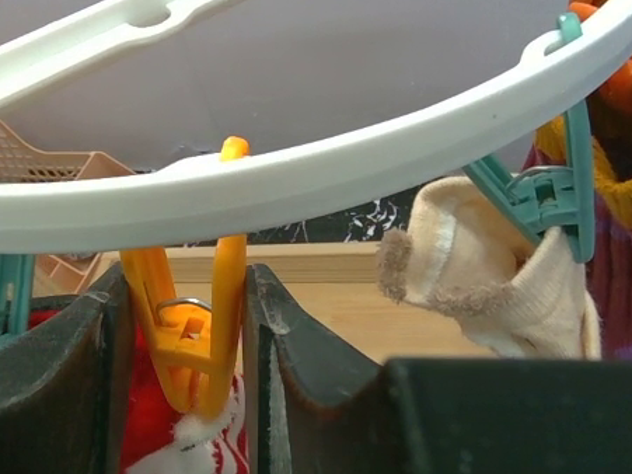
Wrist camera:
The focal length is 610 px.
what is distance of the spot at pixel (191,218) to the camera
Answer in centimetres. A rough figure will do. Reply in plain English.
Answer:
The z-distance from the camera to the spot at pixel (191,218) is 11 centimetres.
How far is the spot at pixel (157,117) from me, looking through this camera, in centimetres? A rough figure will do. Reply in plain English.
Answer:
Measured from the camera, the spot at pixel (157,117) is 79 centimetres away.
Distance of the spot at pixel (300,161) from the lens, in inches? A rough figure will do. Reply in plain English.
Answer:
The spot at pixel (300,161) appears at a camera distance of 4 inches.
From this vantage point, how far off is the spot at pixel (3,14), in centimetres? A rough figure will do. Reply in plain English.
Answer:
Along the camera's viewing axis, the spot at pixel (3,14) is 72 centimetres out.
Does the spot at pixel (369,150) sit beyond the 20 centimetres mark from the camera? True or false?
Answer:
false
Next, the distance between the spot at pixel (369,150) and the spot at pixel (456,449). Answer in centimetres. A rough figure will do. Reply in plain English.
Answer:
As the crow flies, the spot at pixel (369,150) to the spot at pixel (456,449) is 9 centimetres.
